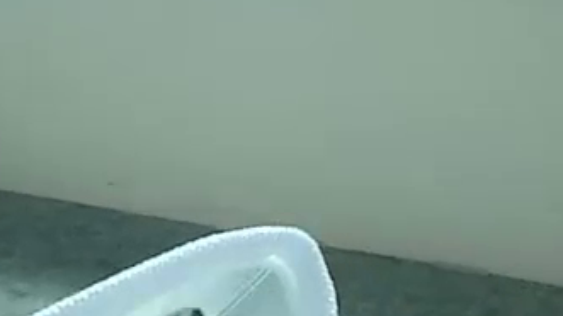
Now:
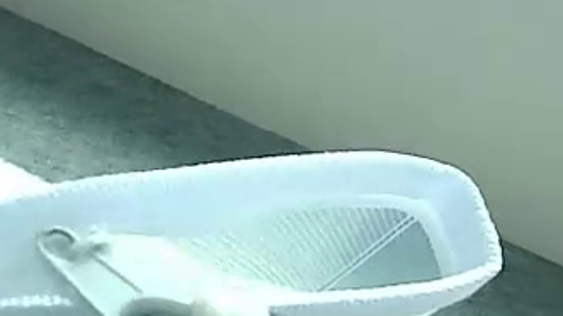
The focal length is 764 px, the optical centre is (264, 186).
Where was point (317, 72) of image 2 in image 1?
[98, 132]
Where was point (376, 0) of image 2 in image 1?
[135, 49]
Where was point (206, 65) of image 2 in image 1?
out of view
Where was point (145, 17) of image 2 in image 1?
out of view
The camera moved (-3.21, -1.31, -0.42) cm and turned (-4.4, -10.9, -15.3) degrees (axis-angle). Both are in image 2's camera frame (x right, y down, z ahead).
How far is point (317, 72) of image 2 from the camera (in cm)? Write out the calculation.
Same point in image 1: (98, 132)
Lens distortion: small
Without the rotation = (98, 132) rotated by (4.4, 10.9, 15.3) degrees = (271, 52)
Parallax in x = 271 - 317 = -46 px
Pixels from centre = 271 - 264 = 7 px
Depth = (focal length * move right - pixels from centre * move ahead) / parallax = (764 * (-3.21) - 7 * (-0.42)) / (-46) = (-2452.44 - (-2.94)) / (-46) = -2449.5 / (-46) = 53.2 cm
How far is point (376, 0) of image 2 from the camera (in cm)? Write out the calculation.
Same point in image 1: (135, 49)
Lens distortion: small
Without the rotation = (135, 49) rotated by (4.4, 10.9, 15.3) degrees = (328, -21)
Parallax in x = 328 - 376 = -48 px
Pixels from centre = 328 - 264 = 64 px
Depth = (focal length * move right - pixels from centre * move ahead) / parallax = (764 * (-3.21) - 64 * (-0.42)) / (-48) = (-2452.44 - (-26.88)) / (-48) = -2425.56 / (-48) = 50.5 cm
